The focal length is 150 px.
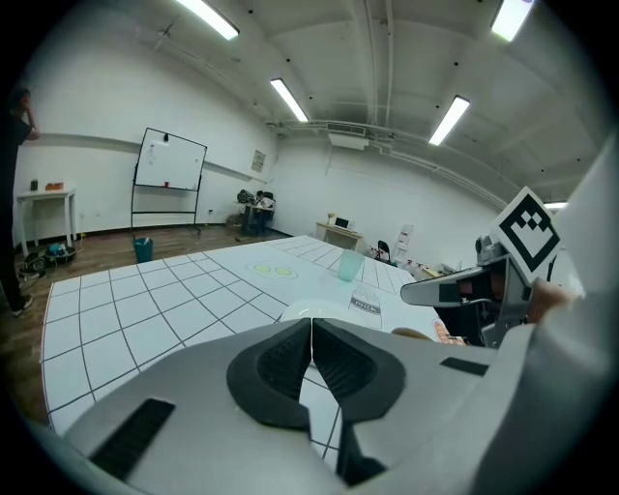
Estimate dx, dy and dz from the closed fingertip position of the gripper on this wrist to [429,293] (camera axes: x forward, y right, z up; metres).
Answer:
(0.020, 0.123, 0.001)

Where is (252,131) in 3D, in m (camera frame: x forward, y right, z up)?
(3.022, -1.473, 2.942)

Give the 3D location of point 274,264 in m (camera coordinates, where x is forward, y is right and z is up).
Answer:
(0.465, -0.118, -0.061)

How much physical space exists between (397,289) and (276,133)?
197.93 inches

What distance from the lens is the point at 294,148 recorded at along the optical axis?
13.000ft

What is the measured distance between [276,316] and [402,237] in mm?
3675

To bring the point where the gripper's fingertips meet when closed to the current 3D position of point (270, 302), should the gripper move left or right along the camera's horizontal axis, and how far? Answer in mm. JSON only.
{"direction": "left", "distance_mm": 90}

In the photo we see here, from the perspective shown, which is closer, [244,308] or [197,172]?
[244,308]

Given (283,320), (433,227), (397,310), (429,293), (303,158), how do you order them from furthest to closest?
(303,158), (433,227), (397,310), (283,320), (429,293)

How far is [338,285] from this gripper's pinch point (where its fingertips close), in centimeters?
35.0

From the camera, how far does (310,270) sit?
0.500m

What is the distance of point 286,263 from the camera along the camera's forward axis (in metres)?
0.498

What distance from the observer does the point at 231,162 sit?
2.933 m

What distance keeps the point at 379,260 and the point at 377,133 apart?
2.880m

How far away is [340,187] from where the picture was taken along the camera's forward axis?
364.9 cm

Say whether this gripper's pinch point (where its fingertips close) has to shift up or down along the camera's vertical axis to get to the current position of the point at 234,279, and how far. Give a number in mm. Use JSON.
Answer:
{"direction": "down", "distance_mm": 26}

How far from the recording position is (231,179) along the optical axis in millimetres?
3186

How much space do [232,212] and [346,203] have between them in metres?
3.043

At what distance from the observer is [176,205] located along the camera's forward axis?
2148 millimetres

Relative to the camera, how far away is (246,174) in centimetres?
347.1

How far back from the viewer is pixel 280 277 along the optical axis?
0.389 metres

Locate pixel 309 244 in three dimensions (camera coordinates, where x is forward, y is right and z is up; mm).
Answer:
(878, -9, 9)

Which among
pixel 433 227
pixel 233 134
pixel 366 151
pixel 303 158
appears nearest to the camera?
pixel 233 134

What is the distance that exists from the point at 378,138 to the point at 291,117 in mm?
2230

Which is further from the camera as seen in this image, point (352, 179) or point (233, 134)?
point (352, 179)

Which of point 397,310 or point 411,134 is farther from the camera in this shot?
point 411,134

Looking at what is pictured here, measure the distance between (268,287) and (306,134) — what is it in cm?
489.5
